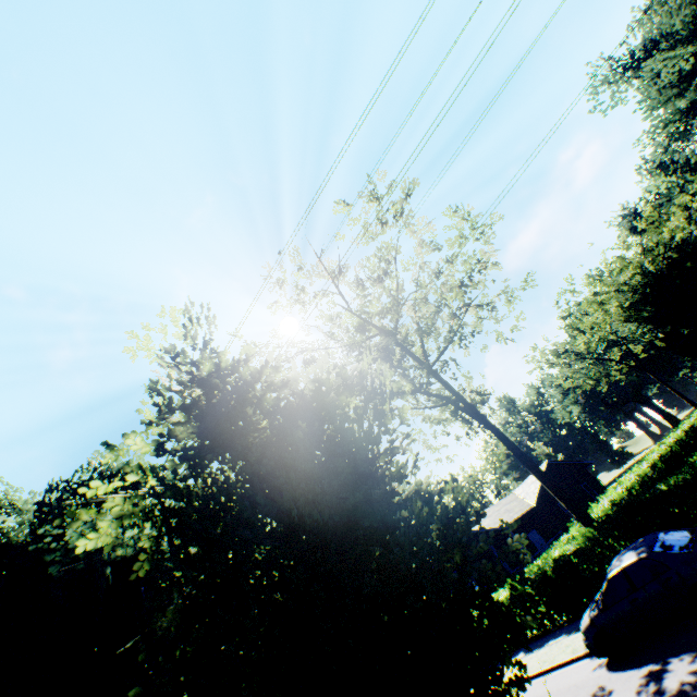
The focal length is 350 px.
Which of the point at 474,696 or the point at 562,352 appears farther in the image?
the point at 562,352

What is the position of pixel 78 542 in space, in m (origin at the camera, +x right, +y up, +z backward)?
(-2.81, -2.03, -3.64)

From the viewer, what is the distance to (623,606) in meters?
9.20

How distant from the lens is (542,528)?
2914 cm

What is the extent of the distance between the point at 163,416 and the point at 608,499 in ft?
84.5

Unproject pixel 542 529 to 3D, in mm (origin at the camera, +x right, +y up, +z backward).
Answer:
(16255, -15162, -29141)

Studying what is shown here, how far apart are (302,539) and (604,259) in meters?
49.1

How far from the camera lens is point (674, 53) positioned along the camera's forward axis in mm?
33125

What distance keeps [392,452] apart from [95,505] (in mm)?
35866

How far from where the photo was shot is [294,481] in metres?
2.30

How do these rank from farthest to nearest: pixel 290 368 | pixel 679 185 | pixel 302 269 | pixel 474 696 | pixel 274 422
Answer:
pixel 679 185, pixel 290 368, pixel 302 269, pixel 274 422, pixel 474 696

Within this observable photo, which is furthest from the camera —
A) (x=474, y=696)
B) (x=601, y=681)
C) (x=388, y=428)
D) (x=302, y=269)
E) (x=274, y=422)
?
(x=302, y=269)

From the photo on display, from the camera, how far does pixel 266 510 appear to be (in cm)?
346

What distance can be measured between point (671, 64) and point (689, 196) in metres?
24.0

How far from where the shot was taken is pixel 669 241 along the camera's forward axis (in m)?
37.2

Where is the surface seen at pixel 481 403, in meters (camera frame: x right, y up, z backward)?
(9.52, -3.92, -24.86)

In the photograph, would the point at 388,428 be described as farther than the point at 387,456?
Yes

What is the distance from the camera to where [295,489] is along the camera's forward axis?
228 cm

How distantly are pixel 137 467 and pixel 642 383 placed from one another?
9611 centimetres

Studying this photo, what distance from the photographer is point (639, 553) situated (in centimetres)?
920

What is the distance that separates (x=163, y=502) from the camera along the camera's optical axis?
14.6 m

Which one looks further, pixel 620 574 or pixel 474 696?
pixel 620 574

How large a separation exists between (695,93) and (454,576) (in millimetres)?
53719
